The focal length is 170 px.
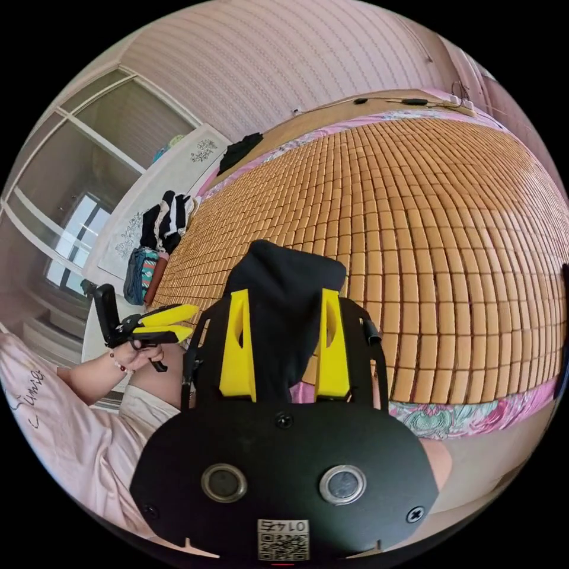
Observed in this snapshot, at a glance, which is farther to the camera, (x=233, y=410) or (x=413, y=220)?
(x=413, y=220)

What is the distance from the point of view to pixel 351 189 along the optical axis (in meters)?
0.300

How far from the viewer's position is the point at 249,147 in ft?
3.455

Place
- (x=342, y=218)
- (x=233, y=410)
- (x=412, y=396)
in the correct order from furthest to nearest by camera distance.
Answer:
(x=342, y=218) > (x=412, y=396) > (x=233, y=410)

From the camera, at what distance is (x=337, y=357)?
0.070 meters

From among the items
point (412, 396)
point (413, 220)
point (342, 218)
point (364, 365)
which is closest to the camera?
point (364, 365)

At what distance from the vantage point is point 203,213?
84.6 centimetres

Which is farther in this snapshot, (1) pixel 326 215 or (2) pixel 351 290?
(1) pixel 326 215

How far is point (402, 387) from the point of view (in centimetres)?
13.8

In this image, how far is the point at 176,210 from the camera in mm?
814

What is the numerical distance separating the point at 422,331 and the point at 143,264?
109.7 cm

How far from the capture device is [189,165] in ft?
3.550

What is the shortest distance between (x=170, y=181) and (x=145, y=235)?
0.615m

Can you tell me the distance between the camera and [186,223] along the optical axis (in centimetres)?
86.8

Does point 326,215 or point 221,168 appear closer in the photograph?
point 326,215

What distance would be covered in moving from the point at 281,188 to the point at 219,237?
0.265 m

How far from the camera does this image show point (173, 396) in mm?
364

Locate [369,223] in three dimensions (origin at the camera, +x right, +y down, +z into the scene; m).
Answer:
(0.138, -0.108, 0.240)

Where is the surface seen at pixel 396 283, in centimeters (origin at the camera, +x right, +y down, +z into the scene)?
(14.4, -0.8, 18.7)

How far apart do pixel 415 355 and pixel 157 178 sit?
1693 mm

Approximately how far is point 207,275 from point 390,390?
500 millimetres

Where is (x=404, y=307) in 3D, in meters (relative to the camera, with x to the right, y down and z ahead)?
(0.145, 0.022, 0.171)

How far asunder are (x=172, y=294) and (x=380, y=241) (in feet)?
2.362
